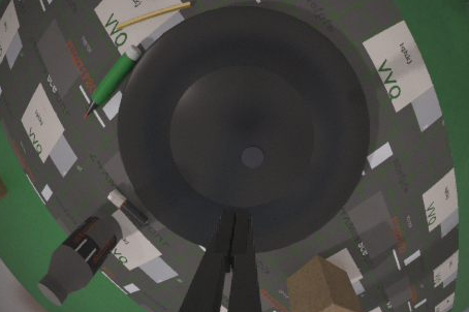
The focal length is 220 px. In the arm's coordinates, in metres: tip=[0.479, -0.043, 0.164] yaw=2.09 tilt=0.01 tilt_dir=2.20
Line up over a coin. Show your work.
Coin: pixel (252, 157)
Going straight down, the gripper lands at: (244, 157)
Offset right in the image ≈ 0.007 m
Offset up in the image ≈ 0.000 m
Image right, in the arm's axes = (cos(yaw), sin(yaw)) = (cos(2.09), sin(2.09)) = (-0.496, 0.868)
Image up, in the arm's axes = (-sin(yaw), cos(yaw)) = (-0.868, -0.496)
Move = offset right × image right + offset up × image up = 0.007 × (-0.496, 0.868) + 0.000 × (-0.868, -0.496) = (-0.003, 0.006) m
Target = tip + move = (0.479, -0.043) + (-0.003, 0.006) = (0.476, -0.037) m
Distance to move = √((-0.003)² + 0.006²) = 0.007 m
Lined up already (within 0.02 m)? 0.007 < 0.02, so yes
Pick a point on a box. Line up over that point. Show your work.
Box: pixel (322, 299)
Going straight down, the gripper lands at: (244, 157)
Offset right in the image ≈ 0.075 m
Offset up in the image ≈ -0.129 m
Image right, in the arm's axes = (cos(yaw), sin(yaw)) = (cos(2.09), sin(2.09)) = (-0.496, 0.868)
Image up, in the arm's axes = (-sin(yaw), cos(yaw)) = (-0.868, -0.496)
Move = offset right × image right + offset up × image up = 0.075 × (-0.496, 0.868) + (-0.129) × (-0.868, -0.496) = (0.075, 0.129) m
Target = tip + move = (0.479, -0.043) + (0.075, 0.129) = (0.554, 0.086) m
Distance to move = √(0.075² + 0.129²) = 0.149 m
Lined up already (within 0.02 m)? 0.149 ≥ 0.02, so no
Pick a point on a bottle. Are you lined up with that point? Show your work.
Bottle: pixel (80, 256)
Going straight down, the gripper lands at: (244, 157)
Offset right in the image ≈ -0.161 m
Offset up in the image ≈ -0.078 m
Image right, in the arm's axes = (cos(yaw), sin(yaw)) = (cos(2.09), sin(2.09)) = (-0.496, 0.868)
Image up, in the arm's axes = (-sin(yaw), cos(yaw)) = (-0.868, -0.496)
Move = offset right × image right + offset up × image up = -0.161 × (-0.496, 0.868) + (-0.078) × (-0.868, -0.496) = (0.148, -0.101) m
Target = tip + move = (0.479, -0.043) + (0.148, -0.101) = (0.627, -0.144) m
Distance to move = √(0.148² + (-0.101)²) = 0.179 m
Lined up (within 0.02 m)? 0.179 ≥ 0.02, so no
